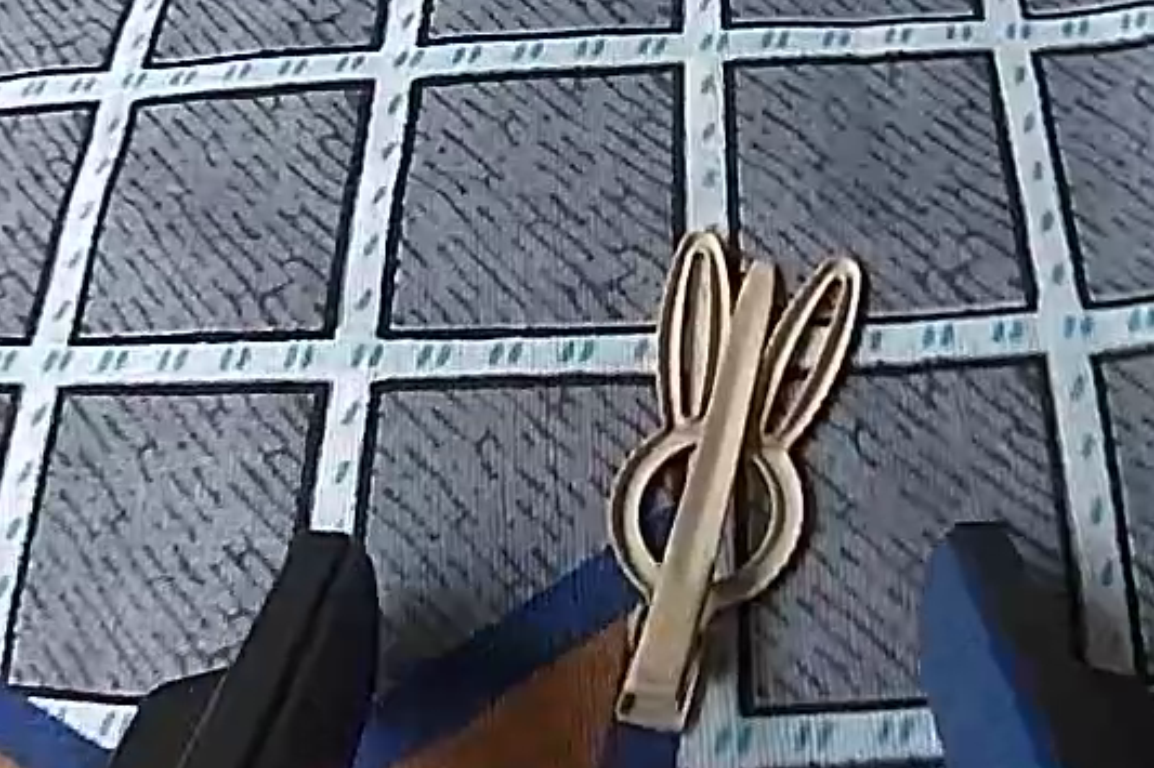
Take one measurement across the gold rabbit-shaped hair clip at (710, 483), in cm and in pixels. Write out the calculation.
True size ≈ 1.9 cm
Endpoints: (628, 462), (807, 508)
Apparent size = sqrt((807 - 628)^2 + (508 - 462)^2) = 185 px
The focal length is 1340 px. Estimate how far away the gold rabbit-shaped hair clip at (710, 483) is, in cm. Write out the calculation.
Distance = focal length * true size / apparent size = 1340 * 1.9 / 185 = 13.8 cm
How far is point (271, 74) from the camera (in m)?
0.17
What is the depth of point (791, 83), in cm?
16.3
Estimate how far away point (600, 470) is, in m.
0.14
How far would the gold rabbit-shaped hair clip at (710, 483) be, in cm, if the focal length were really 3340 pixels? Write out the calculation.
Distance = focal length * true size / apparent size = 3340 * 1.9 / 185 = 34.3 cm
